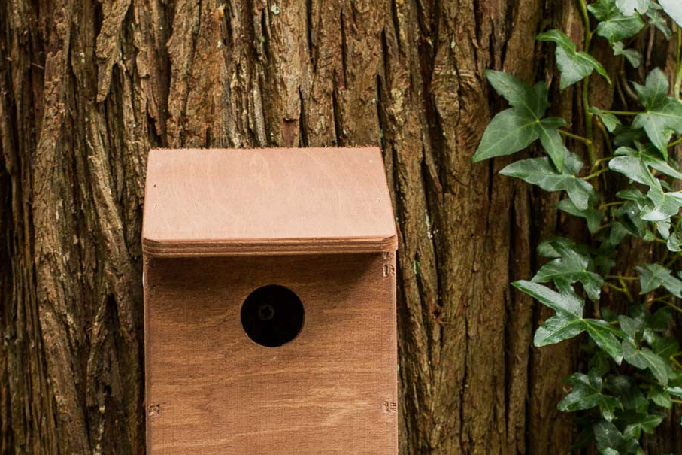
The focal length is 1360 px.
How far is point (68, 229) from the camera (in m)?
0.77
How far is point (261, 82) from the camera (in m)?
0.76
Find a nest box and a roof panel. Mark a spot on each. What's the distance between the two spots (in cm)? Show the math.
Nest box: at (271, 380), depth: about 69.6 cm
Roof panel: at (268, 203), depth: about 69.3 cm
Difference across the image: about 9.0 cm
Depth difference = 69.6 - 69.3 = 0.3 cm
Distance = sqrt(difference across the image^2 + depth difference^2) = sqrt(9.0^2 + 0.3^2) = 9.0 cm
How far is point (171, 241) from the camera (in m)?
0.67
